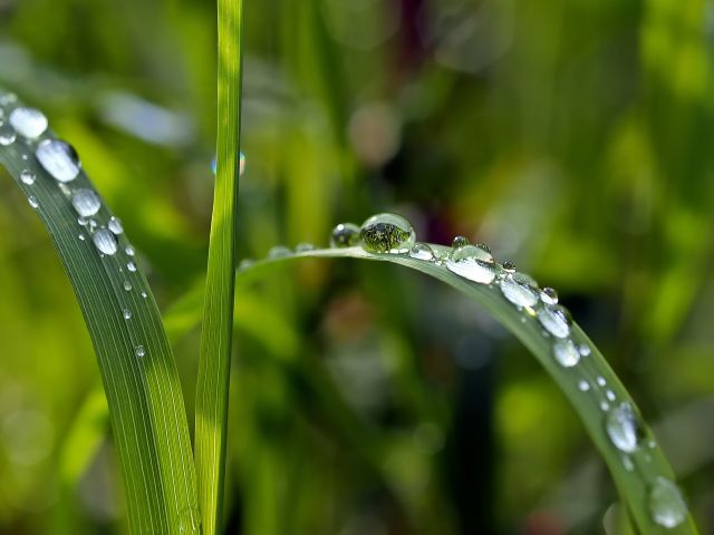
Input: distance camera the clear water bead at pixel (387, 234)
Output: 8 cm
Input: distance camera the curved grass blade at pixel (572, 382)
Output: 7 cm
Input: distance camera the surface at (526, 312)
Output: 7 cm
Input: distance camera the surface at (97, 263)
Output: 7 cm
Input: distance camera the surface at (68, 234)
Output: 7 cm
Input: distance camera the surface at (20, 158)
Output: 8 cm
